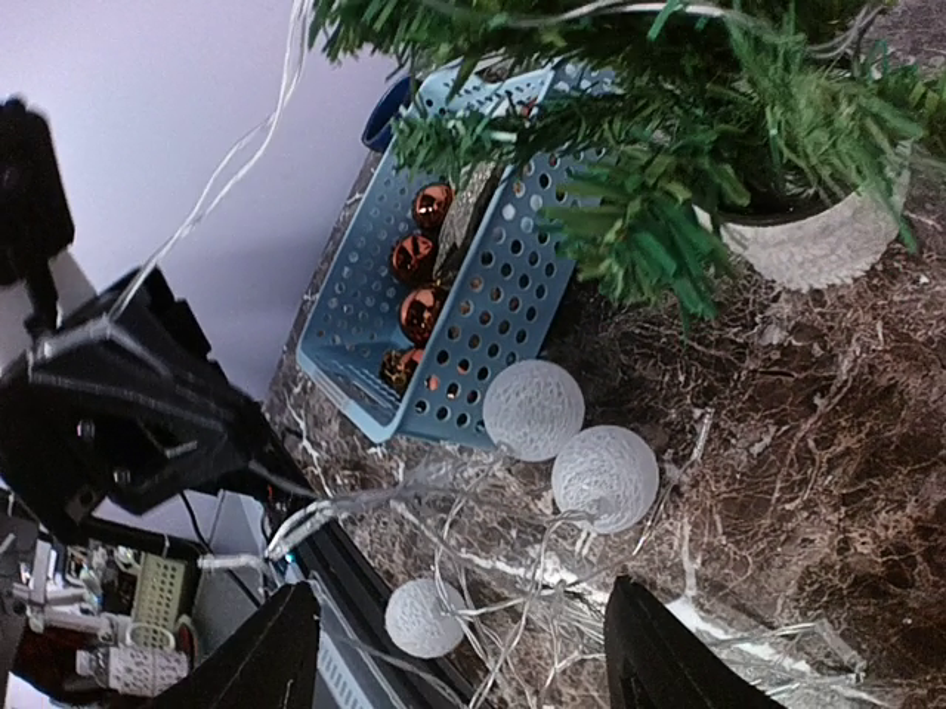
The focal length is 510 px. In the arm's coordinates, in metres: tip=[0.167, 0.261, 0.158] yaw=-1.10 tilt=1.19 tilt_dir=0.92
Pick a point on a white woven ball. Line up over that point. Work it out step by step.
White woven ball: at (534, 405)
Going straight down, the gripper lands at: (723, 595)
Offset right in the picture ≈ -0.056 m
Offset up in the picture ≈ 0.097 m
Picture right, in the arm's axes = (cos(yaw), sin(yaw)) = (cos(-1.10), sin(-1.10)) = (0.454, -0.891)
Picture up, in the arm's axes = (-sin(yaw), cos(yaw)) = (0.891, 0.454)
Move = offset right × picture right + offset up × picture up = -0.056 × (0.454, -0.891) + 0.097 × (0.891, 0.454) = (0.061, 0.094) m
Goal = tip + move = (0.167, 0.261) + (0.061, 0.094) = (0.228, 0.355) m
Length of the move = √(0.061² + 0.094²) = 0.112 m
Lined up before moving (within 0.02 m)? 0.112 ≥ 0.02, so no
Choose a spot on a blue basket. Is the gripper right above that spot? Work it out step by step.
Blue basket: at (507, 291)
Going straight down, the gripper lands at: (723, 595)
Offset right in the picture ≈ -0.072 m
Offset up in the picture ≈ 0.174 m
Picture right, in the arm's axes = (cos(yaw), sin(yaw)) = (cos(-1.10), sin(-1.10)) = (0.454, -0.891)
Picture up, in the arm's axes = (-sin(yaw), cos(yaw)) = (0.891, 0.454)
Move = offset right × picture right + offset up × picture up = -0.072 × (0.454, -0.891) + 0.174 × (0.891, 0.454) = (0.122, 0.143) m
Goal = tip + move = (0.167, 0.261) + (0.122, 0.143) = (0.289, 0.404) m
Length of the move = √(0.122² + 0.143²) = 0.188 m
Lined up (within 0.02 m)? 0.188 ≥ 0.02, so no
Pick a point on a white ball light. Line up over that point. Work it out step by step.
White ball light: at (422, 627)
Going straight down, the gripper lands at: (723, 595)
Offset right in the picture ≈ -0.163 m
Offset up in the picture ≈ -0.003 m
Picture right, in the arm's axes = (cos(yaw), sin(yaw)) = (cos(-1.10), sin(-1.10)) = (0.454, -0.891)
Picture up, in the arm's axes = (-sin(yaw), cos(yaw)) = (0.891, 0.454)
Move = offset right × picture right + offset up × picture up = -0.163 × (0.454, -0.891) + (-0.003) × (0.891, 0.454) = (-0.077, 0.144) m
Goal = tip + move = (0.167, 0.261) + (-0.077, 0.144) = (0.090, 0.405) m
Length of the move = √((-0.077)² + 0.144²) = 0.163 m
Lined up before moving (within 0.02 m)? 0.163 ≥ 0.02, so no
